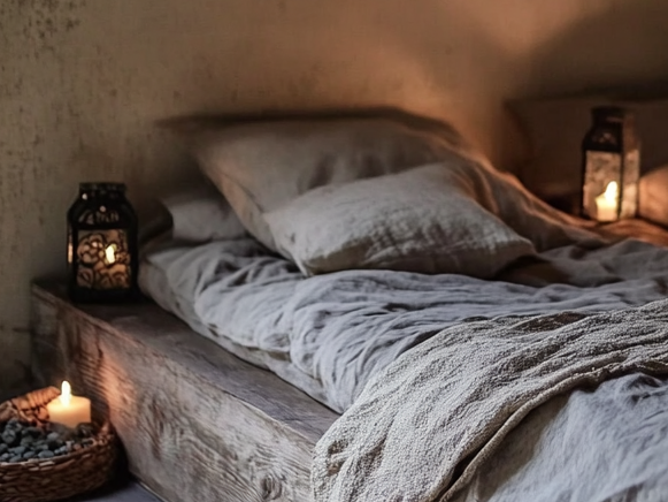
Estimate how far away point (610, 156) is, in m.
3.605
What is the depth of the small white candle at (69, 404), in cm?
305.1
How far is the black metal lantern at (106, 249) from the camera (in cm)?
321.9
